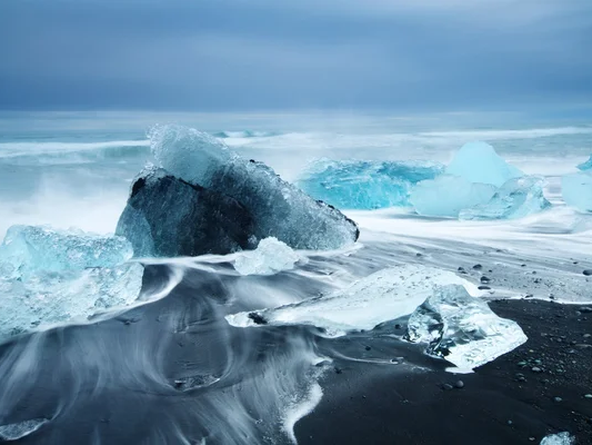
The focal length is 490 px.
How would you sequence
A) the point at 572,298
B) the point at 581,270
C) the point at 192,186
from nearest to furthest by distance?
1. the point at 572,298
2. the point at 581,270
3. the point at 192,186

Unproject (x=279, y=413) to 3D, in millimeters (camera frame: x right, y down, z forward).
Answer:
(-65, 742, 1914)

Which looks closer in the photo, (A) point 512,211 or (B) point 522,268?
(B) point 522,268

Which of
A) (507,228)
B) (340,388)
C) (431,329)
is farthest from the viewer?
(507,228)

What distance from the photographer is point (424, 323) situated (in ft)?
8.32

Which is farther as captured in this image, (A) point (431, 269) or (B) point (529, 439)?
(A) point (431, 269)

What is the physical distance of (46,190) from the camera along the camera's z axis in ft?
30.3

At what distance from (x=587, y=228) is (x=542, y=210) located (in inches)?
58.3

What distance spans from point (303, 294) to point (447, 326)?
1.22m

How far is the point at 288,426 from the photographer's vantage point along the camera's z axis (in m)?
1.82

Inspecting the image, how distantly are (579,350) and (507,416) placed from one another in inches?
29.4

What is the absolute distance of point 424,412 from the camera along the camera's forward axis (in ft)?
6.16

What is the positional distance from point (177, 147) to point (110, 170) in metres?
9.00

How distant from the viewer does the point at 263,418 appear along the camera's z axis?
6.17 ft

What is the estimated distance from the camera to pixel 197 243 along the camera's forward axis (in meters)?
4.51

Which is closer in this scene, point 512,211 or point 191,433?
point 191,433

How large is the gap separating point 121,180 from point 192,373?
29.2ft

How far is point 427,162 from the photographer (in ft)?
29.3

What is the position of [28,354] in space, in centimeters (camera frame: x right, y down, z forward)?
(-136, 67, 252)

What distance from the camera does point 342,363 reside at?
2.32 m

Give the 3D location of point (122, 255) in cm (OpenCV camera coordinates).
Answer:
(-149, 28, 424)

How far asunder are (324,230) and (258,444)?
3.11 meters

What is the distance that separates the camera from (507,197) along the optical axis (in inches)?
261
